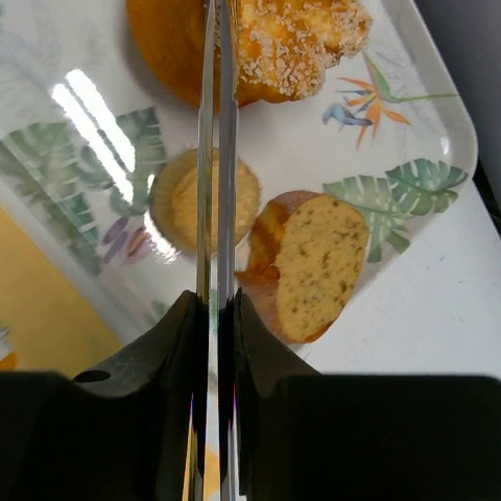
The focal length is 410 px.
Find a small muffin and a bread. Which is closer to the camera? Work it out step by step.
Small muffin: pixel (174, 188), depth ≈ 23.2 cm
Bread: pixel (309, 237), depth ≈ 27.8 cm
Compare the depths: 23.2 < 27.8
Closer: small muffin
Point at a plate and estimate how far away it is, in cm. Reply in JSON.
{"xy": [42, 89], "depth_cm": 23.7}
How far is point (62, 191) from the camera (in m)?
0.245
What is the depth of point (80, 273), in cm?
25.7
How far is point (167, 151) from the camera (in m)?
0.264
